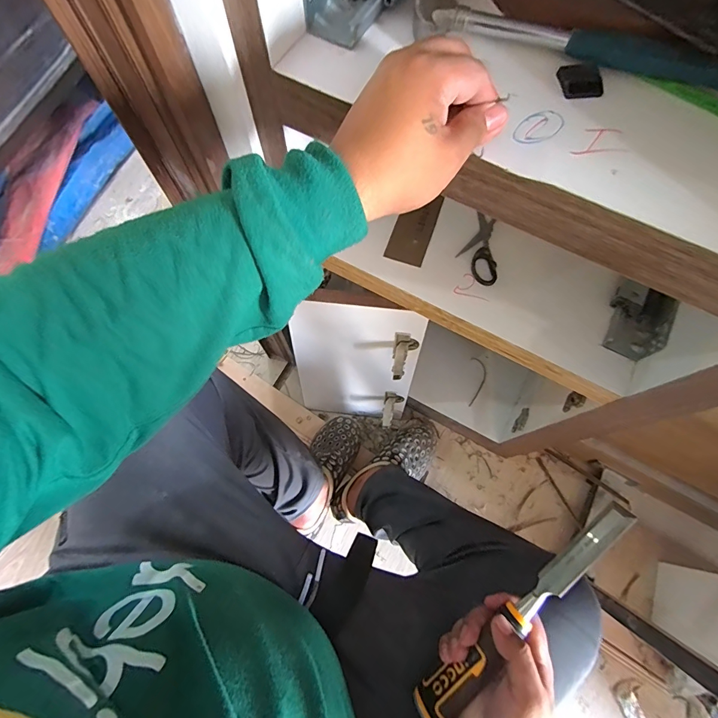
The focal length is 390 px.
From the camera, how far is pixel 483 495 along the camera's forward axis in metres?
0.878

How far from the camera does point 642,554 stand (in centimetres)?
82.8

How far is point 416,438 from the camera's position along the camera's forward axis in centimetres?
84.9

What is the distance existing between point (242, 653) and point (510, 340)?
0.399 meters

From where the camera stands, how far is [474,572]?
483 millimetres

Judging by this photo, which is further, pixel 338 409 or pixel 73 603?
pixel 338 409

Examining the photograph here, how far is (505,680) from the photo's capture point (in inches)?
13.34

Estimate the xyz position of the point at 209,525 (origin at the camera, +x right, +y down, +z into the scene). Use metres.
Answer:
(-0.169, 0.187, 0.441)

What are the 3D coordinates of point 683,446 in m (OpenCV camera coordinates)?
(0.547, 0.147, 0.659)

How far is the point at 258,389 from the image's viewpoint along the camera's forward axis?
3.052 feet

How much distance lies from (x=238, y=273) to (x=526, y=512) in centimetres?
85.9

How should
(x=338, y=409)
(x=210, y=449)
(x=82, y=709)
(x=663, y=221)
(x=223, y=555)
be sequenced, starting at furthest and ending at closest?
(x=338, y=409) > (x=210, y=449) > (x=223, y=555) > (x=663, y=221) > (x=82, y=709)

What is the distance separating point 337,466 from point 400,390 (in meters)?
0.206

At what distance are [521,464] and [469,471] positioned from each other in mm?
120

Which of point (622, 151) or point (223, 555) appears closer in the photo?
point (622, 151)

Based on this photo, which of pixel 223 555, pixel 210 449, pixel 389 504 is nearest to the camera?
pixel 223 555

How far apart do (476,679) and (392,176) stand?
43.7 centimetres

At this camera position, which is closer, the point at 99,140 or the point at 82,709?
the point at 82,709

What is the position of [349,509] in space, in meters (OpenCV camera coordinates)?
(-0.018, 0.294, 0.764)

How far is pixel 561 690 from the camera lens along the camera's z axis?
40.9 centimetres

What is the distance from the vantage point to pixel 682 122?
0.949ft

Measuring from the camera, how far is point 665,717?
72.1 centimetres

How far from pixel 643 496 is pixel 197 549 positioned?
0.923 metres
